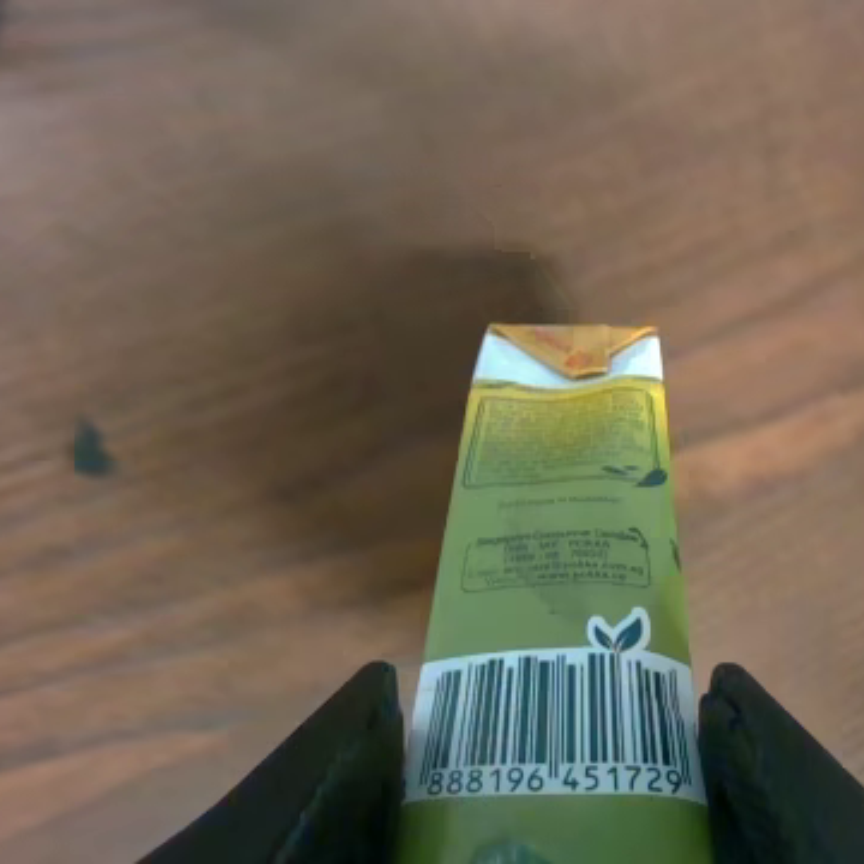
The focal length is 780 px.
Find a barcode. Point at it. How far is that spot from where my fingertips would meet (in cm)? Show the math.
Where the fingertips would meet: pixel (533, 708), depth ≈ 9.5 cm
Barcode: pixel (538, 721), depth ≈ 8.8 cm
Ahead = object depth - fingertip depth = 8.8 - 9.5 = -0.7 cm
Right of the fingertips ≈ 0.1 cm
Down from the fingertips ≈ -0.1 cm
Total distance = √(ahead² + right² + down²) = √((-0.7)² + 0.1² + (-0.1)²) = 0.7 cm
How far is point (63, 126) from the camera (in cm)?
22.4
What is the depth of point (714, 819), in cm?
7.8
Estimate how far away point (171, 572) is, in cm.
20.1
